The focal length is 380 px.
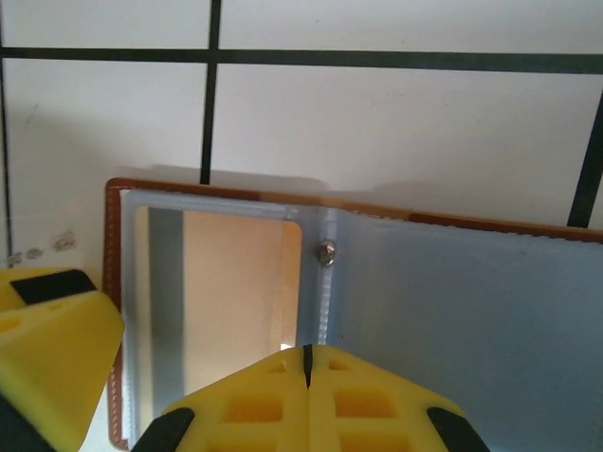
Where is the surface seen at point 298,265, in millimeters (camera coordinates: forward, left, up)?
(104, 1, -11)

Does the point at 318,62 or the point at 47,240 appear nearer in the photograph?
the point at 318,62

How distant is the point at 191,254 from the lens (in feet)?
0.386

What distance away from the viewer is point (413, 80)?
0.300ft

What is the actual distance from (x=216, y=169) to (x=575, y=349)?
0.105 m

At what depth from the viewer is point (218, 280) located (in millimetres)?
115

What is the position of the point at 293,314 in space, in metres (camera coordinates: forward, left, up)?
(0.106, 0.002, -0.025)

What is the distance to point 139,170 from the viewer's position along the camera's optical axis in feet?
0.420

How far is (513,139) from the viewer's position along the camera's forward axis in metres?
0.085

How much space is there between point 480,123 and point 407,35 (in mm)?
28

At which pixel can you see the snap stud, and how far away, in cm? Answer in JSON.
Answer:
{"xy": [325, 252], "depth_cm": 10.2}

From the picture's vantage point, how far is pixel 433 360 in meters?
0.096

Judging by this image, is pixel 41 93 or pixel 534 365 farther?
pixel 41 93

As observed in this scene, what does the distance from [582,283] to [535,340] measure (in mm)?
17

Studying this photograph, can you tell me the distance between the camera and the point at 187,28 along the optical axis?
0.113 meters

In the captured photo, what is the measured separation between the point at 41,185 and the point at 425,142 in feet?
0.477

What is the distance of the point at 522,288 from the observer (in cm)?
8.7

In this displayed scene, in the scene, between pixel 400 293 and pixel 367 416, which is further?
pixel 400 293
